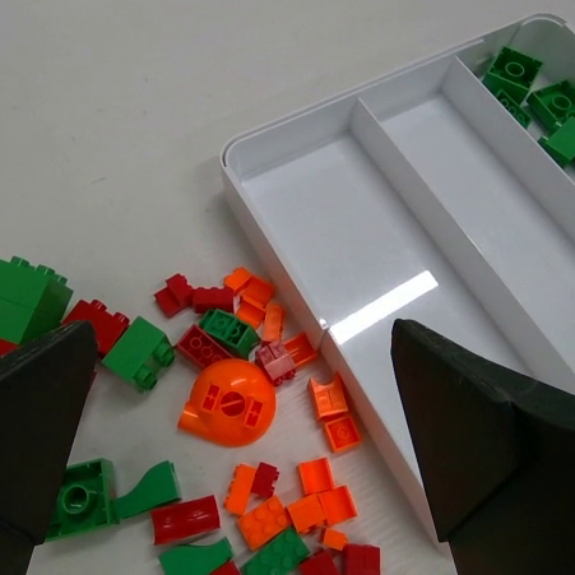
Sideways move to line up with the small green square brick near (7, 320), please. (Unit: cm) Maybe 12.1 cm to the left.
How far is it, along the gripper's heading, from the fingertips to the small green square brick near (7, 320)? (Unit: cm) That'd be 5.9 cm.
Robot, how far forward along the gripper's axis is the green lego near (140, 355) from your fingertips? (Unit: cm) 5.1 cm or so.
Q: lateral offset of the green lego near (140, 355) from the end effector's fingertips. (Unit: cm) Something like 5.6 cm to the left.
